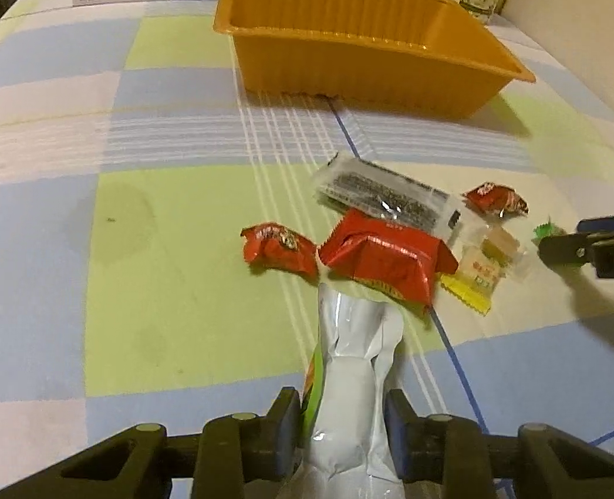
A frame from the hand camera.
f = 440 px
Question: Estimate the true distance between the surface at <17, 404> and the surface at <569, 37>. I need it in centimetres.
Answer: 83.0

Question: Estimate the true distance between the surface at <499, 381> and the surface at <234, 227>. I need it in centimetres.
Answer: 16.5

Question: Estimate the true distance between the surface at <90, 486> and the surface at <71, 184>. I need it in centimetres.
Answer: 22.9

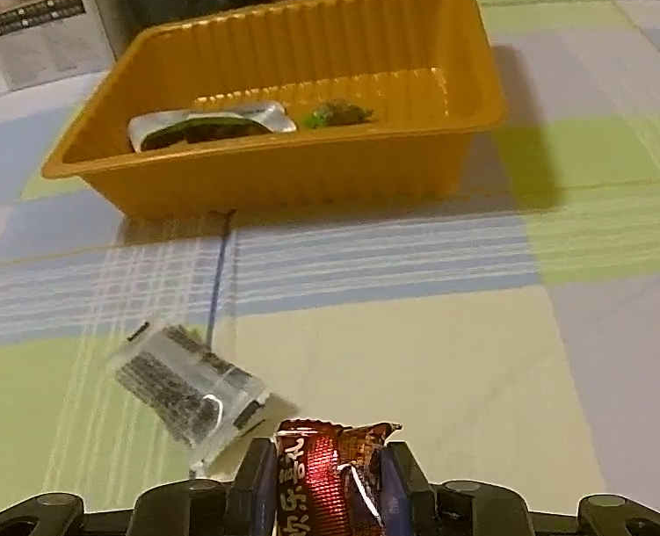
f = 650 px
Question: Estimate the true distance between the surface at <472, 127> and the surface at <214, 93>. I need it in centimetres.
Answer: 27.7

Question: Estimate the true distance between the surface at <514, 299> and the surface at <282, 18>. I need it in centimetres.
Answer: 30.2

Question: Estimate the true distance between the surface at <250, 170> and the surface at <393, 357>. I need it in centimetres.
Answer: 13.9

